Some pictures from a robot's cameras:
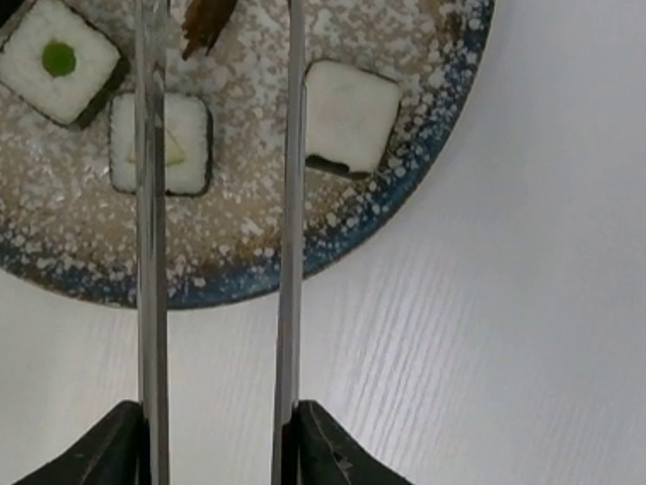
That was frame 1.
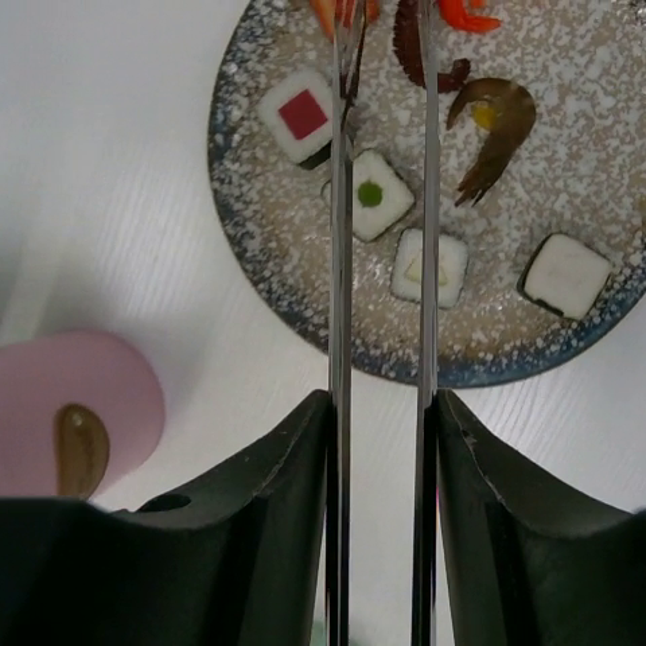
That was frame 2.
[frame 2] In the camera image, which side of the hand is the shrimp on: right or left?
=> Right
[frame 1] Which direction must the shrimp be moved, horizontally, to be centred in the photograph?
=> Right
